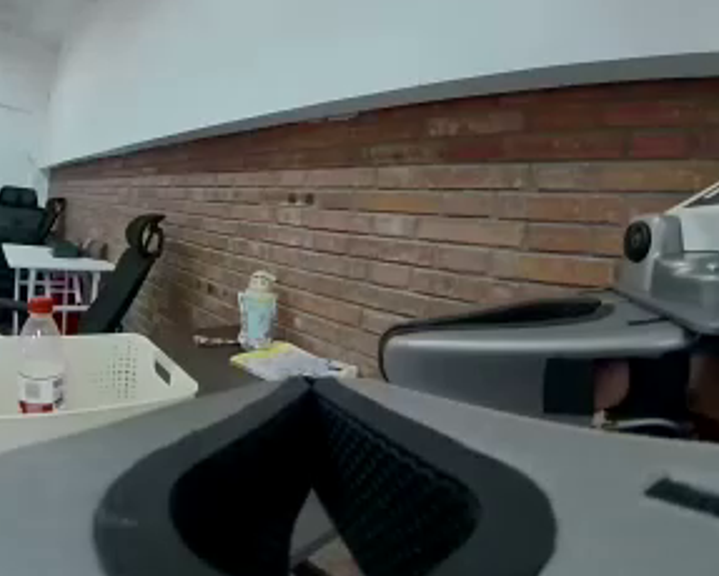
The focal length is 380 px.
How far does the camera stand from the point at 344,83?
0.791m

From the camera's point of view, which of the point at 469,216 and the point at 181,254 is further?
the point at 181,254

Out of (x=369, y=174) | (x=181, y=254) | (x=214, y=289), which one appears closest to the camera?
(x=369, y=174)

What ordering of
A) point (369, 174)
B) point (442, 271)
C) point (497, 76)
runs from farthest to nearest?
point (369, 174) > point (442, 271) > point (497, 76)

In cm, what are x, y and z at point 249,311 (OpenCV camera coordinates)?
(-29.9, 7.2, 102.7)

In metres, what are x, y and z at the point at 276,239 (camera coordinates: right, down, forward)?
(-0.253, -0.146, 1.140)

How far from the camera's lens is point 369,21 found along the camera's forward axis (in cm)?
73.7

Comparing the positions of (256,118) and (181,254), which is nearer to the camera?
(256,118)

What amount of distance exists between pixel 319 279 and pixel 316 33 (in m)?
0.668

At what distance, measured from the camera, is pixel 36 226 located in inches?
100.85

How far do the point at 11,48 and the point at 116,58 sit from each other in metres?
3.076

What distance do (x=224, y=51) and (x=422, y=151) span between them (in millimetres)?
813

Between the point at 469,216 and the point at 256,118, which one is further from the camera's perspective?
the point at 256,118

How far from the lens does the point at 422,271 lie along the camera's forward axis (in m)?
0.872

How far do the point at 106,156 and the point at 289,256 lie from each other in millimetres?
1836

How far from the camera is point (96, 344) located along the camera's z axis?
559mm

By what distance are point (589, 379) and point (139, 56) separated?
7.413 feet

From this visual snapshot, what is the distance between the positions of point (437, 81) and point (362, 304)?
21.85 inches

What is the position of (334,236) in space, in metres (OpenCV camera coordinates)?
(-0.066, -0.136, 1.010)

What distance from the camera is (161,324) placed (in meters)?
1.606

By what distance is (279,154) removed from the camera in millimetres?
1119

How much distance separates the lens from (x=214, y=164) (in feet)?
4.371

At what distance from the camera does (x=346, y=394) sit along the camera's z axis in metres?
0.108
